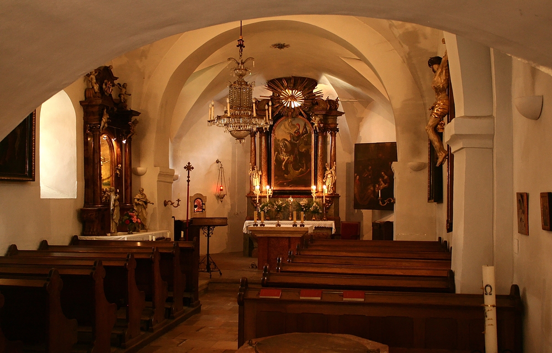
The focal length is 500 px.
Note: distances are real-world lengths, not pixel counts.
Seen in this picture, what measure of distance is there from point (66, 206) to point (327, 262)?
164 inches

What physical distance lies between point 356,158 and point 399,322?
9.60 m

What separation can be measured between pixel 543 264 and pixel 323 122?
12.0 meters

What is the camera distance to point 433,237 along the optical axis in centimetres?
812

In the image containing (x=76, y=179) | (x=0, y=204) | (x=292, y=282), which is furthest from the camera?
(x=76, y=179)

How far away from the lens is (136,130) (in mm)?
9312

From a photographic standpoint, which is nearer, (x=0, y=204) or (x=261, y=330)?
(x=261, y=330)

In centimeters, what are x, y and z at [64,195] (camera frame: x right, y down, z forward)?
(-320, 29, 758)

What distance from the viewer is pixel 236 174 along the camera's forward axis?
52.7 ft

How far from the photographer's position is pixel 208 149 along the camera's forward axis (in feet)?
50.0

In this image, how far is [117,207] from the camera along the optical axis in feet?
26.5

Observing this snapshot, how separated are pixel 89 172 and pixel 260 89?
28.9 feet

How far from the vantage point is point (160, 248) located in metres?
6.84

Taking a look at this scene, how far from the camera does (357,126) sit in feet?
51.5

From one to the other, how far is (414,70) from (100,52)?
6.55 meters

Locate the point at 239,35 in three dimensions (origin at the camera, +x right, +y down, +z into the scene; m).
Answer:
(-0.69, -2.65, 9.38)

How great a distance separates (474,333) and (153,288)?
150 inches

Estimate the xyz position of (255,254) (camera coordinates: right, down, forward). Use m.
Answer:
(-0.58, 2.22, 14.29)

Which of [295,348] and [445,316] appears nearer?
[295,348]

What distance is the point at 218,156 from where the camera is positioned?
15.5 metres

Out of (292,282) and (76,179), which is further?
(76,179)

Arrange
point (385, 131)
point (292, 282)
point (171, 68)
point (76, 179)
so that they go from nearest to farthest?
point (292, 282)
point (76, 179)
point (171, 68)
point (385, 131)

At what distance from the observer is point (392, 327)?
147 inches
